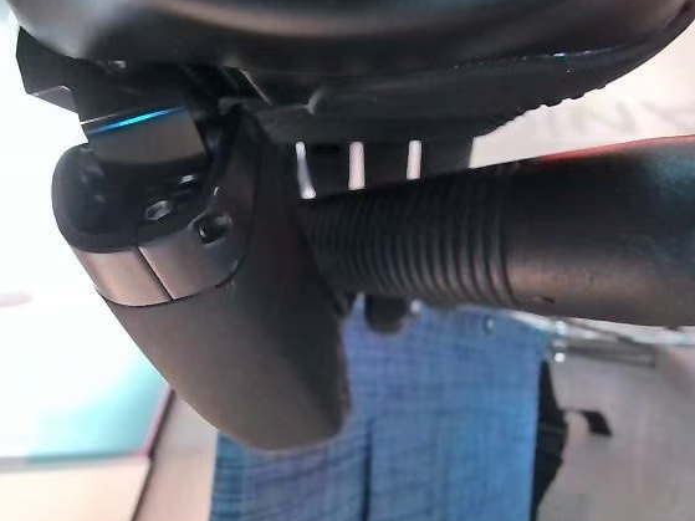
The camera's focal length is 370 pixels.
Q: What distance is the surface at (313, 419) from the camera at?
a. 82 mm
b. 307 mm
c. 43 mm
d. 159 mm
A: a
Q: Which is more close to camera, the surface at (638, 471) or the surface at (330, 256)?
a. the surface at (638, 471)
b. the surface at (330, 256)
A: b
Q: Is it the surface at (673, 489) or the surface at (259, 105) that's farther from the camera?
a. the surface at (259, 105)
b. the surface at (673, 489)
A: b
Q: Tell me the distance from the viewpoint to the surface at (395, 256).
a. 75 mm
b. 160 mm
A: a
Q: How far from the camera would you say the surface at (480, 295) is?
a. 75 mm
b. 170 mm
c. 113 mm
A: a
